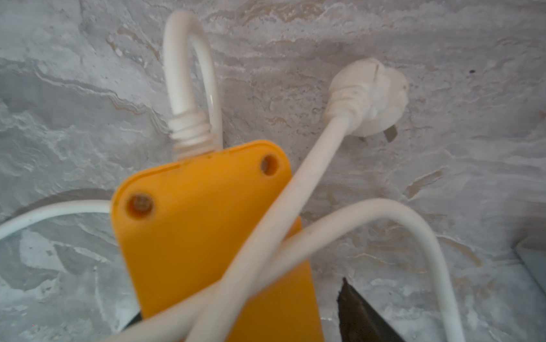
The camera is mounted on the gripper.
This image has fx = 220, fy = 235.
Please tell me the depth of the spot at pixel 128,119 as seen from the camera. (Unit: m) Roughly 0.132 metres from the viewpoint.
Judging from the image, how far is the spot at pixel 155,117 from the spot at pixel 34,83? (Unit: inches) Estimated: 3.6 inches.
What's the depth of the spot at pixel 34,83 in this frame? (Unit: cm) About 13.5 centimetres from the camera.
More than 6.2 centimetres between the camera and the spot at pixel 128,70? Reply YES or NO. YES
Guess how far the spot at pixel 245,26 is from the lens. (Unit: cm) Roughly 13.8 centimetres from the viewpoint.
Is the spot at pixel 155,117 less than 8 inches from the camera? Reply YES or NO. YES
